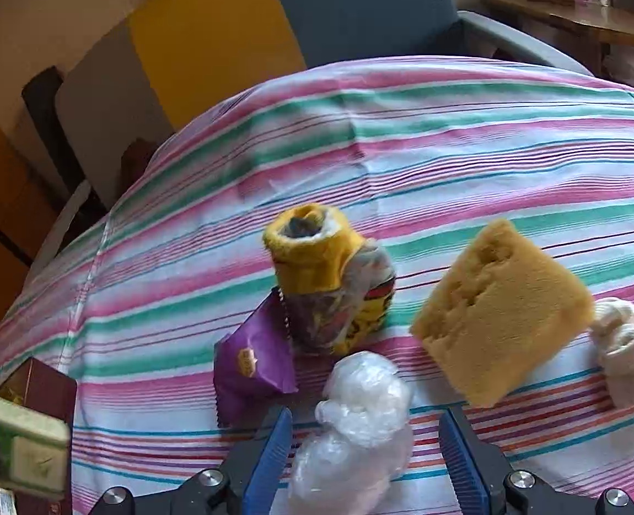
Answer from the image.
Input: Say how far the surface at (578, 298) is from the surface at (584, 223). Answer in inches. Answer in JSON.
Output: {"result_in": 4.5}
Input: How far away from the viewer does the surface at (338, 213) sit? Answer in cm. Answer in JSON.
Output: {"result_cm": 16.0}
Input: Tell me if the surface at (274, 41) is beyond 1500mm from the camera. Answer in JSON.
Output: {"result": false}
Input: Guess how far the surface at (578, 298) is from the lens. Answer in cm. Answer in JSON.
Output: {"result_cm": 9.0}
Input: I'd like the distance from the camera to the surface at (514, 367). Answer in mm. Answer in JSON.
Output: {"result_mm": 103}
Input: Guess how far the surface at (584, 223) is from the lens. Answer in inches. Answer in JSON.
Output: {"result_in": 6.4}
